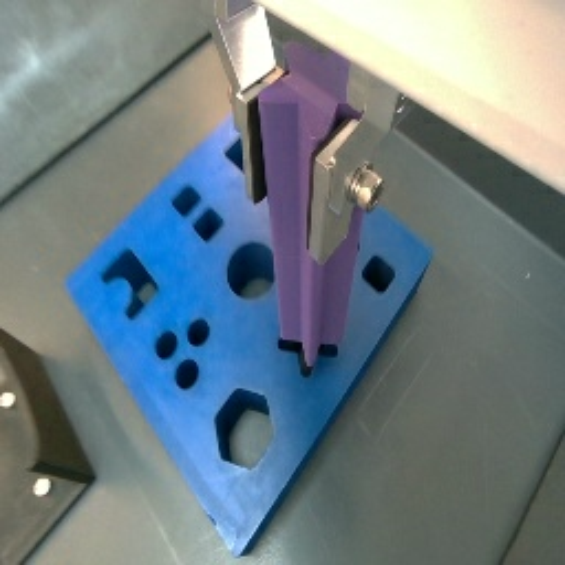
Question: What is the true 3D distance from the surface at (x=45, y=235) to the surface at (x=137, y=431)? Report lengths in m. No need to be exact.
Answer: Approximately 0.22 metres.

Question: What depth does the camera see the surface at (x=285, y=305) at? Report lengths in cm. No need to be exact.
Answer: 19 centimetres.

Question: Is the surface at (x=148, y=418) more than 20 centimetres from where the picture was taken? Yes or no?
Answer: yes

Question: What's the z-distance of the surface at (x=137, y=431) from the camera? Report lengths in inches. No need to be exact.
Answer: Approximately 12 inches.

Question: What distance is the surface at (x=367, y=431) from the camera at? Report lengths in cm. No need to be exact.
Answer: The surface at (x=367, y=431) sits about 28 centimetres away.

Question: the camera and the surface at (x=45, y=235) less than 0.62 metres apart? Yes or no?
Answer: yes

